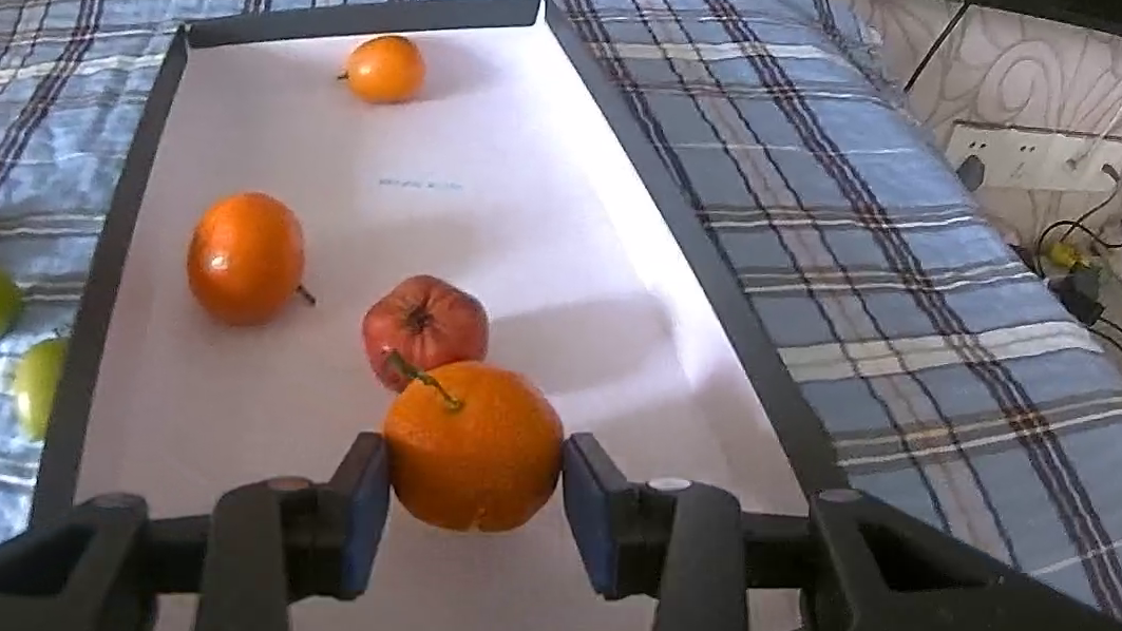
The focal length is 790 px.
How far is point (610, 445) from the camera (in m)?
0.212
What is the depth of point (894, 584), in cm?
7.2
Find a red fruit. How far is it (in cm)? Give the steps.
Location: (432, 322)
Edge pixels: (365, 349), (481, 305)
Apparent span = √((481 − 365)² + (349 − 305)²) = 124 px
Real span ≈ 3.2 cm
Depth = focal length × real span / apparent span = 790 × 3.2 / 124 = 20.4 cm
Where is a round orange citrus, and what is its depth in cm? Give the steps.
Location: (472, 437)
Edge pixels: (469, 529), (475, 361)
Apparent span = √((475 − 469)² + (529 − 361)²) = 168 px
Real span ≈ 3.2 cm
Depth = focal length × real span / apparent span = 790 × 3.2 / 168 = 15.0 cm
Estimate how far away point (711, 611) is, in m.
0.065
